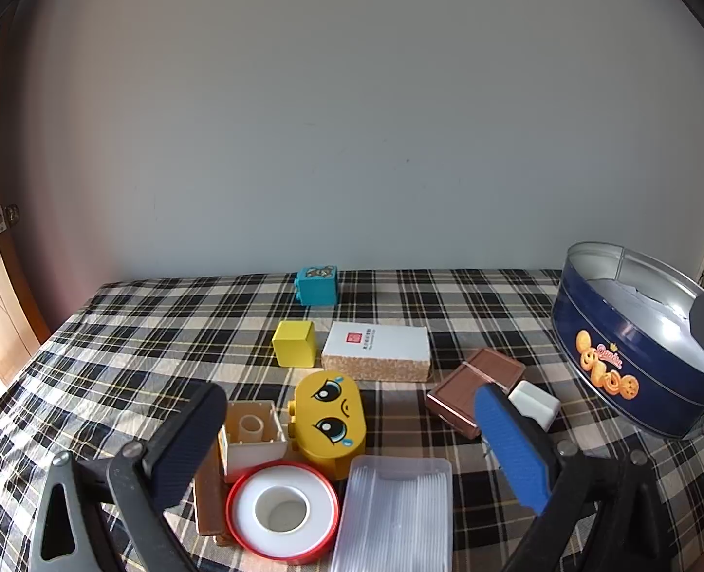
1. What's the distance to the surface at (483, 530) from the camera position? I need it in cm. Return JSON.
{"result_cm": 10.3}
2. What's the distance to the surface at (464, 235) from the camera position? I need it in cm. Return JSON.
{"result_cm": 35.9}
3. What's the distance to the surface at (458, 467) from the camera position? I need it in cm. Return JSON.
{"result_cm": 14.2}
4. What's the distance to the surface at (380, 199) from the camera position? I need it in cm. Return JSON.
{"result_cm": 34.6}
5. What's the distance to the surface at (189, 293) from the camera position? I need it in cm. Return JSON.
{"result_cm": 34.3}
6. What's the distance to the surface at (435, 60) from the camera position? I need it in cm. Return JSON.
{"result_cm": 26.3}
